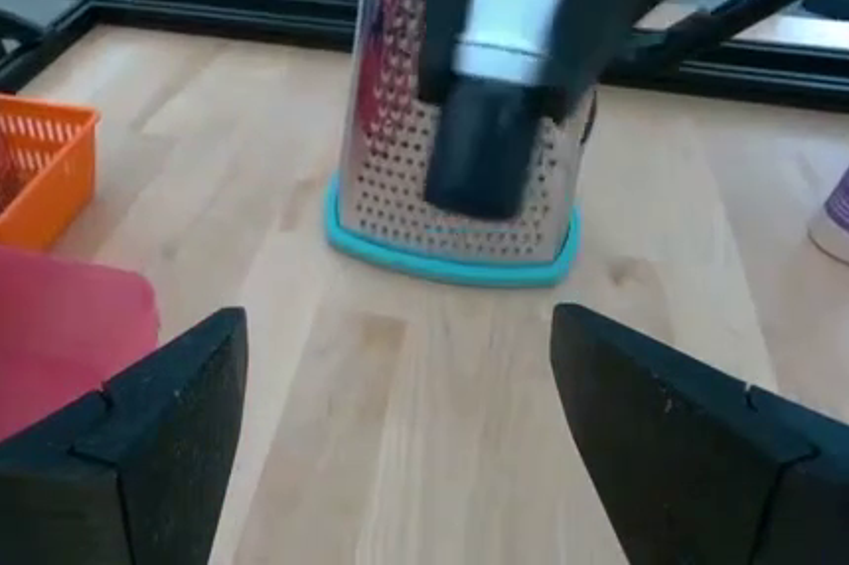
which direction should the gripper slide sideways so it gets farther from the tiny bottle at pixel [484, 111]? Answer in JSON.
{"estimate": "left"}
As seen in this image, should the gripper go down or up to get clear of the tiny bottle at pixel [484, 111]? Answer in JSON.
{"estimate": "down"}
